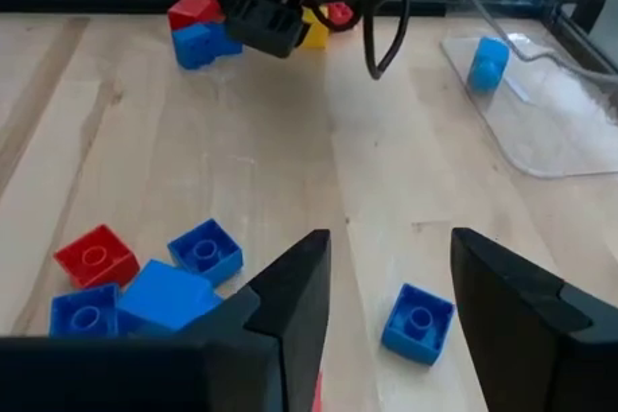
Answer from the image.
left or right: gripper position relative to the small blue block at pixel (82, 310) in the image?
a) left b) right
b
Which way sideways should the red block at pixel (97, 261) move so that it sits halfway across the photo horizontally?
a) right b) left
a
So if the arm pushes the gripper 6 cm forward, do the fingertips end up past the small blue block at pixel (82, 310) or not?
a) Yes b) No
b
